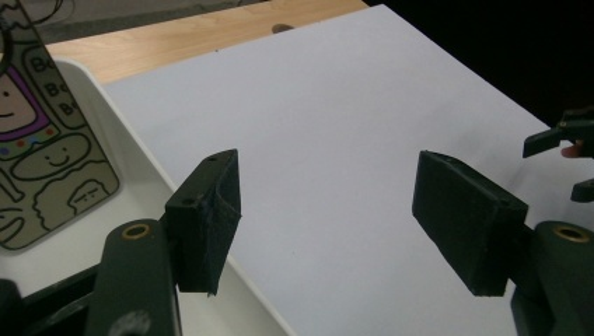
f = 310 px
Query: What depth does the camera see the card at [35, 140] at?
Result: 18.7 centimeters
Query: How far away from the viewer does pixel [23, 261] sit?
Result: 20.9 centimeters
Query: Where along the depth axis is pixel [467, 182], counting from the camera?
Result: 8.0 centimeters
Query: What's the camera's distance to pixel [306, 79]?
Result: 40.6 centimeters
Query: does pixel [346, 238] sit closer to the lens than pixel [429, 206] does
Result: No
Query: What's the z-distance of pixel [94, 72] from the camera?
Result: 34.1 centimeters
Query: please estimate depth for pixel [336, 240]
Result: 28.5 centimeters
